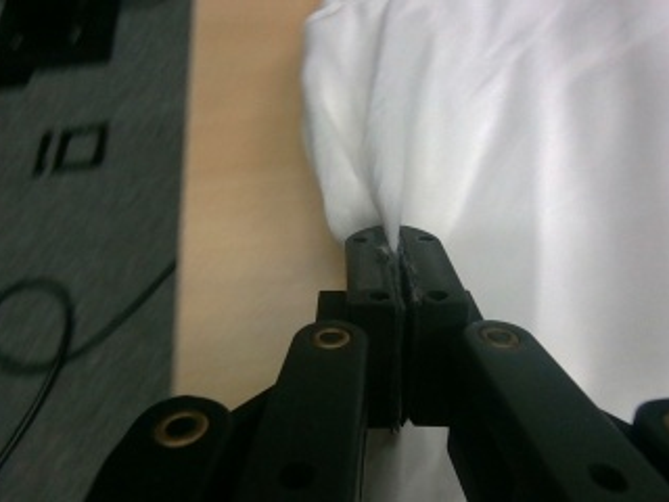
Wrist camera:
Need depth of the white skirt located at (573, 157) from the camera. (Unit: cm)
16.7
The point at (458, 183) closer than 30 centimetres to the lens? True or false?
true
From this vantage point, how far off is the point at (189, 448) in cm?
5.3
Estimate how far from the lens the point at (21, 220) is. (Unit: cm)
94.8
